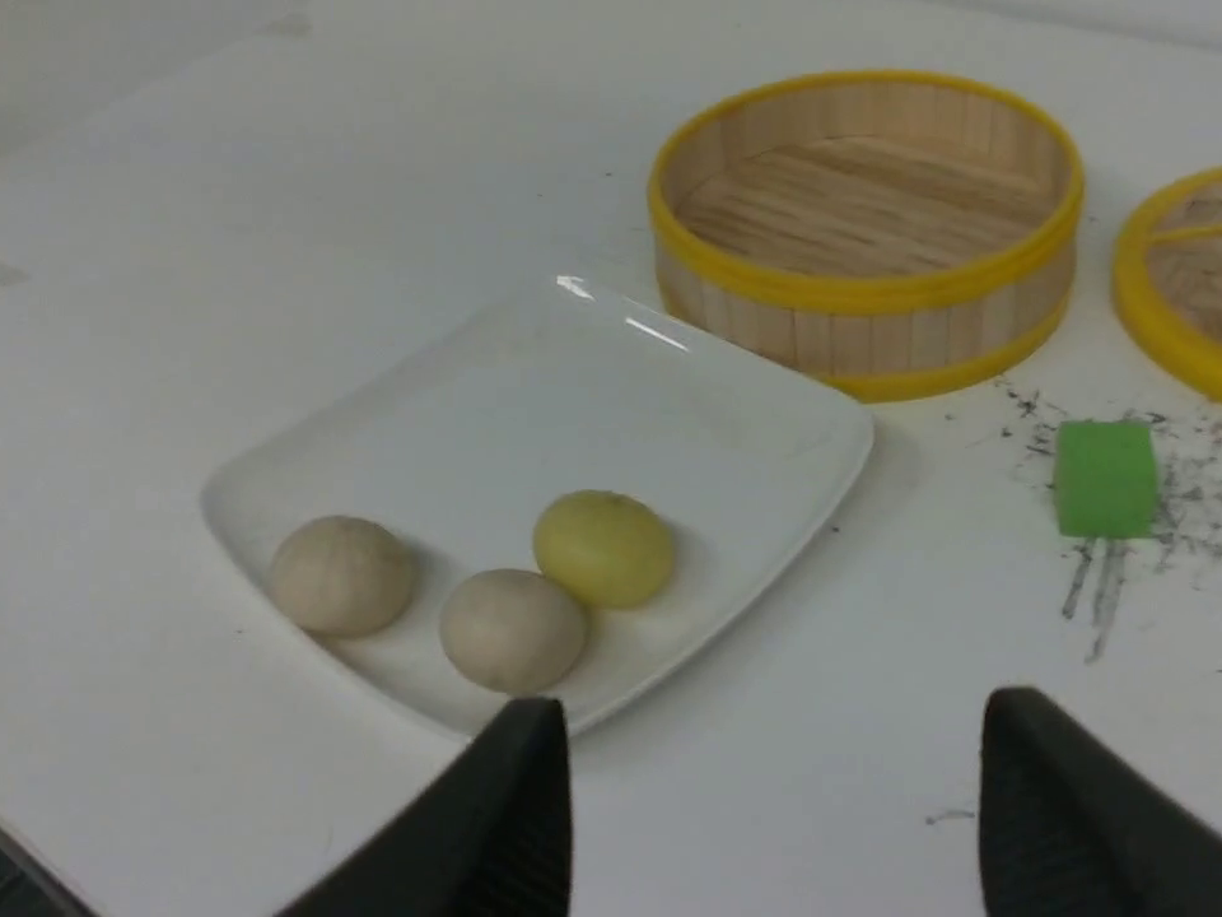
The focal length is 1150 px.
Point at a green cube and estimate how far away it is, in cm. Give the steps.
Pixel: (1104, 482)
Edge pixels: (1106, 423), (1106, 538)
Size in pixels = 538 - 423 = 115 px
Physical size: about 4.7 cm
Distance from the camera = focal length * physical size / size in pixels = 1150 * 4.7 / 115 = 47.0 cm
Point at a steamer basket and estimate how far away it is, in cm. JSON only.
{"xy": [867, 195], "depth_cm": 64.7}
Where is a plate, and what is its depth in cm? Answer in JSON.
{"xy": [573, 396], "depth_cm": 56.6}
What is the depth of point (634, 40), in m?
0.894
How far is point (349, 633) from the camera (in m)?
0.449
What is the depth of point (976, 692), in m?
0.423
